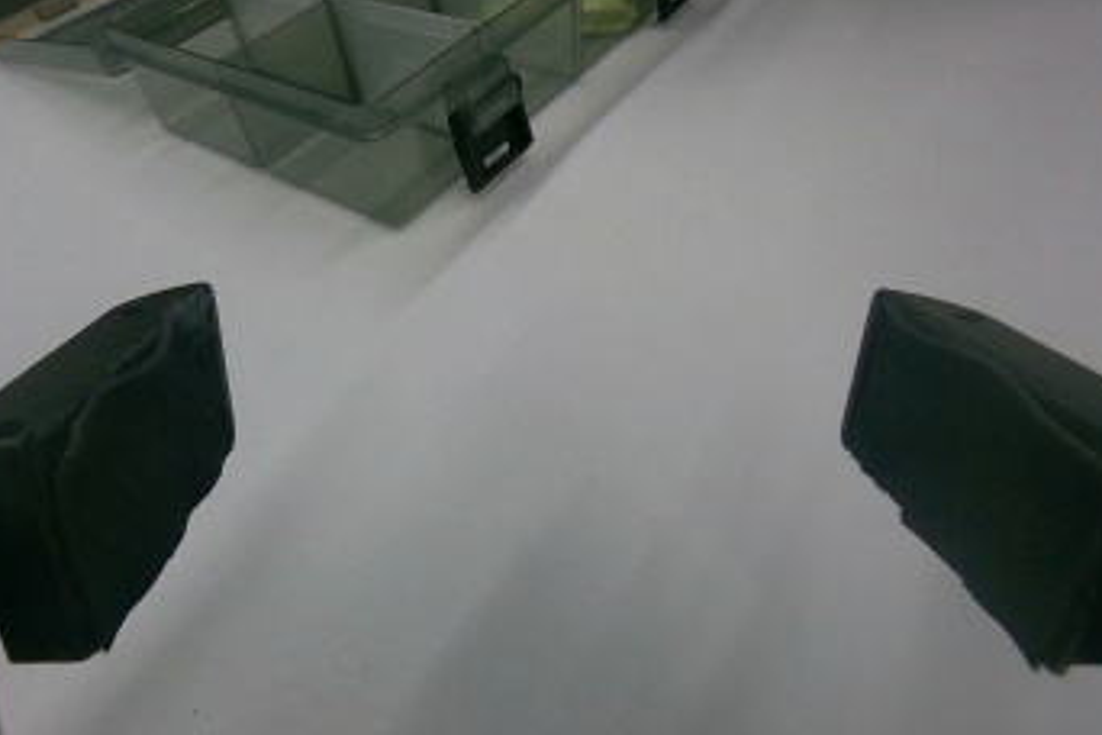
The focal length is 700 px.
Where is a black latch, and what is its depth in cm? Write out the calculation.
Pixel: (488, 114)
Opposite edges: (477, 69), (500, 173)
Size in the image = sqrt((500 - 477)^2 + (173 - 69)^2) = 107 px
True size ≈ 3.1 cm
Depth = focal length * true size / size in the image = 700 * 3.1 / 107 = 20.3 cm
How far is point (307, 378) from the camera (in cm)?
17.4
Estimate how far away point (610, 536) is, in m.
0.136
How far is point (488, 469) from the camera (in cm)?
15.0
